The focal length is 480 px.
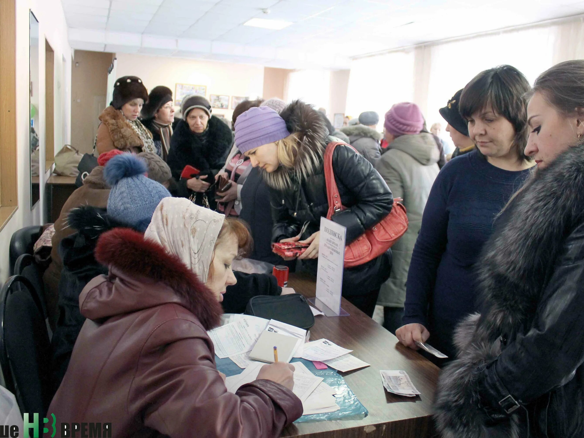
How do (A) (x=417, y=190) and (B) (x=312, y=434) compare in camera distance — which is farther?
(A) (x=417, y=190)

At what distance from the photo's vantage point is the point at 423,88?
30.1 feet

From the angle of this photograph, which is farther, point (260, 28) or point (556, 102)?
point (260, 28)

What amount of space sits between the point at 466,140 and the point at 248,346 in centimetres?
177

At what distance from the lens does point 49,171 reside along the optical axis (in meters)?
4.53

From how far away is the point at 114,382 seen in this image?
0.96 m

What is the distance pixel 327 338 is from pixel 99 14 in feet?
26.8

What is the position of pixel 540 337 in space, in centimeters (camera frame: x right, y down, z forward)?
(48, 23, 92)

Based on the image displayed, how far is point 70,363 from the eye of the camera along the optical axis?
42.9 inches

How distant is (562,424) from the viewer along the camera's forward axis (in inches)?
37.0

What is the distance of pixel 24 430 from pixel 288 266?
1.38 metres

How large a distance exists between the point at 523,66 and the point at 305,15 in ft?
10.9

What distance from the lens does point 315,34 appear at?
874 cm

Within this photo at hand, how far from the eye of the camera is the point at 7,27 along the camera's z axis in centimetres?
238

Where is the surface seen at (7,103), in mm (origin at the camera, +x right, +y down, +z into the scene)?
(-1392, -568, 2396)

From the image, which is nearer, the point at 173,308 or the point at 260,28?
the point at 173,308

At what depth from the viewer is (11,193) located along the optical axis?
2416 mm

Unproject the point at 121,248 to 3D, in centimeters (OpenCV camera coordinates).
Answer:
(-36, 6, 103)

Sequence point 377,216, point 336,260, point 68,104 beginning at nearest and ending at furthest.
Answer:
point 336,260, point 377,216, point 68,104

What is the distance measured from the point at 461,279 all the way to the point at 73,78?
12.4 m

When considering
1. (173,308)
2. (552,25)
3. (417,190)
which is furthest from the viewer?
(552,25)

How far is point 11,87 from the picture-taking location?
7.90 feet

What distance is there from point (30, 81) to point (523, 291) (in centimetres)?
301
